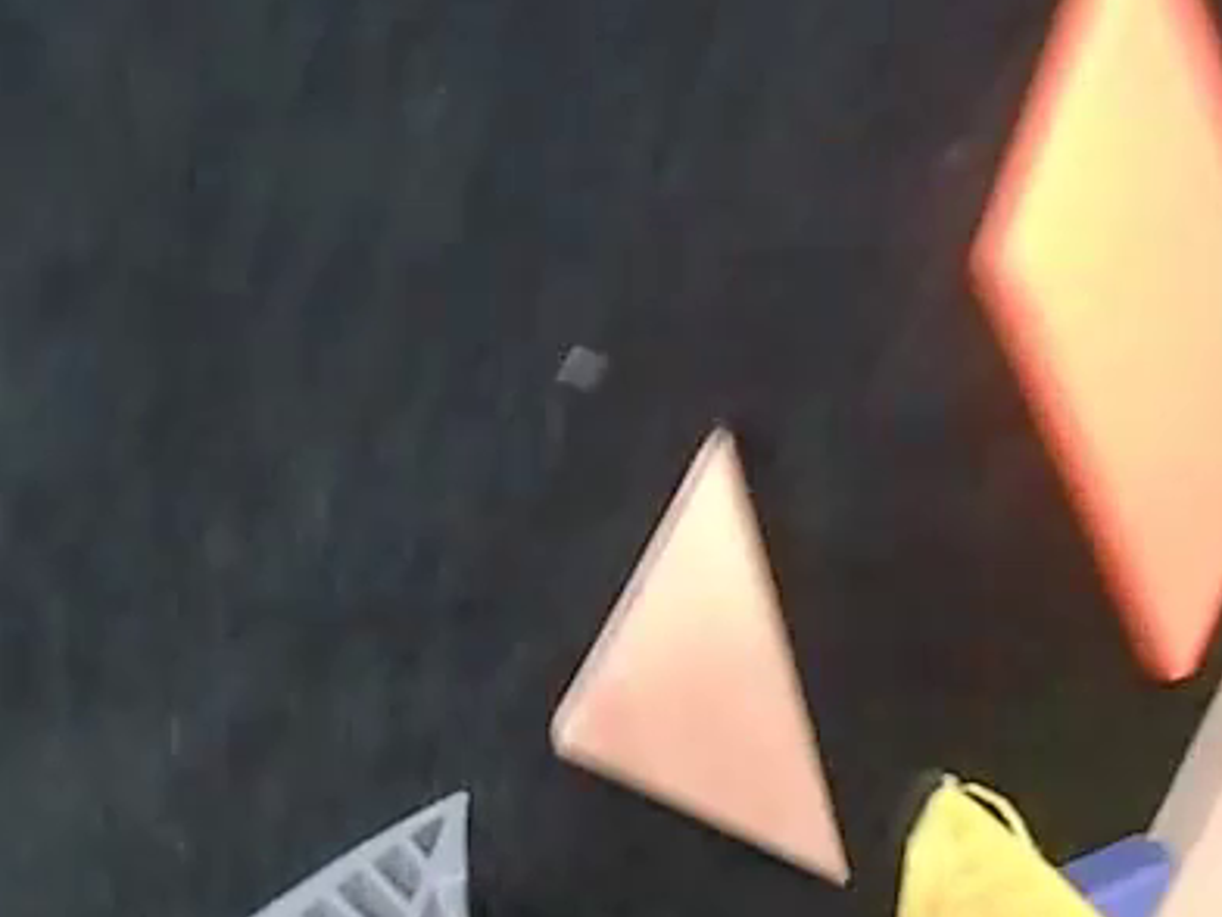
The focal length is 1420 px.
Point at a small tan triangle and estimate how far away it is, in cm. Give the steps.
Pixel: (696, 678)
Edges: (557, 716), (789, 653)
Span in pixels = sqrt((789 - 557)^2 + (716 - 653)^2) = 240 px
Physical span: about 2.5 cm
Depth = focal length * physical span / span in pixels = 1420 * 2.5 / 240 = 14.8 cm
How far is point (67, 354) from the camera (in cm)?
13.9
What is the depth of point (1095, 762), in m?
0.153
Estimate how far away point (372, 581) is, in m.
0.145
